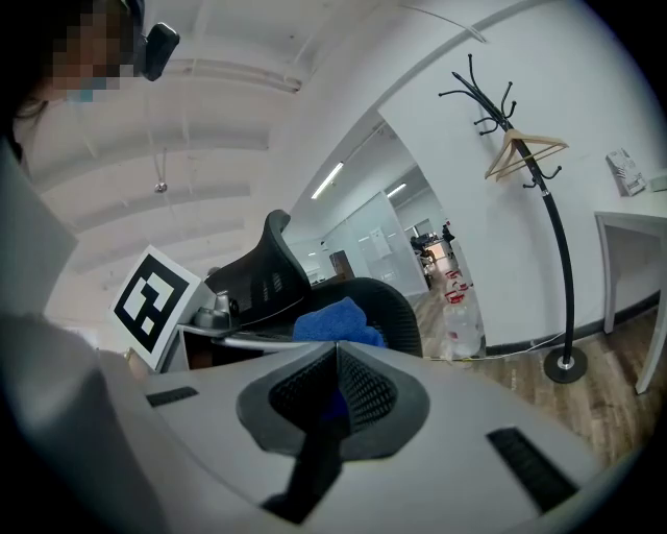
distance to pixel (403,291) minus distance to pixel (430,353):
2.10 m
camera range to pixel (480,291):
0.84 m
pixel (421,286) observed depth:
3.01 m
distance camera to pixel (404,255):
3.13 m
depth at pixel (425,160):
0.88 m
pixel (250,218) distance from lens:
3.66 m
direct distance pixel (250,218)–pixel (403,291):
4.12 m
